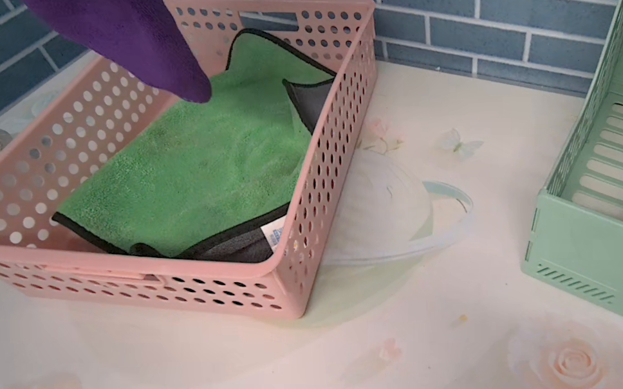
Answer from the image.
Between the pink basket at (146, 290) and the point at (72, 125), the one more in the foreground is the pink basket at (146, 290).
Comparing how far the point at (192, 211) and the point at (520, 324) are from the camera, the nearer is the point at (520, 324).
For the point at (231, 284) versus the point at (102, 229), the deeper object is the point at (102, 229).
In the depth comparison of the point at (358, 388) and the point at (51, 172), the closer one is the point at (358, 388).
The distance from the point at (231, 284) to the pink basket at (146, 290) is 7.6 centimetres.
